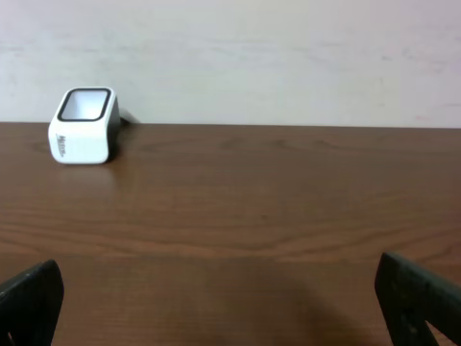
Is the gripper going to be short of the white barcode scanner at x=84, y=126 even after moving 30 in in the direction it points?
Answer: no
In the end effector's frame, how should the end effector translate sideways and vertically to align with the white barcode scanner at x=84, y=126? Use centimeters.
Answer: left: 19.2 cm / down: 5.7 cm
